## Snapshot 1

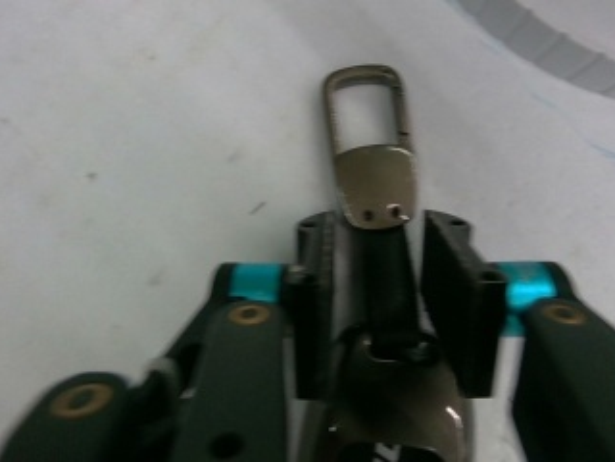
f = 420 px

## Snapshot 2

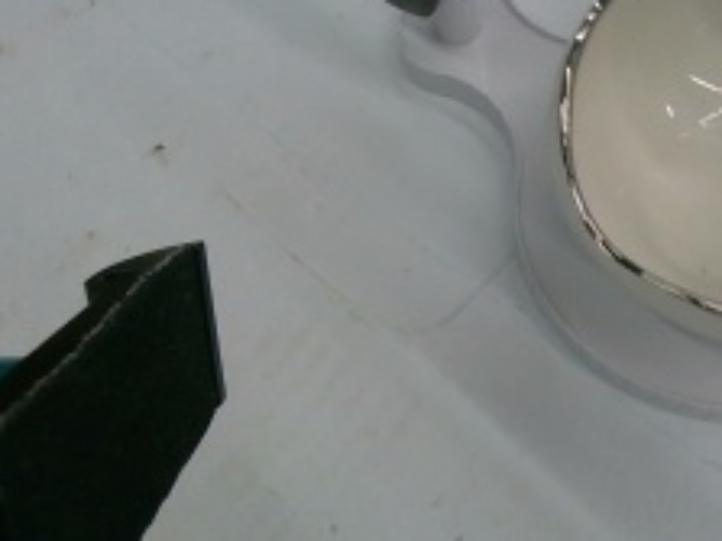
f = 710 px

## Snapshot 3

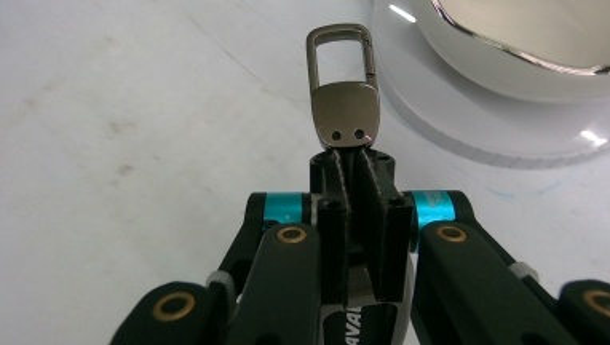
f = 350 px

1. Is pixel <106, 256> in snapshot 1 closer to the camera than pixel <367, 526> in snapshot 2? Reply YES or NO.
YES
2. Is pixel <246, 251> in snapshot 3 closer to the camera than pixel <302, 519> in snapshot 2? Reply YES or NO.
YES
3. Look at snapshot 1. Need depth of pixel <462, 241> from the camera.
0.078 metres
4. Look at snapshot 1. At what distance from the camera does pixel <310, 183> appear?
0.112 metres
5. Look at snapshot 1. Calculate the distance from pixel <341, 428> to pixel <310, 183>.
0.060 metres
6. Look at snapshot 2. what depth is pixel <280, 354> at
0.291 metres
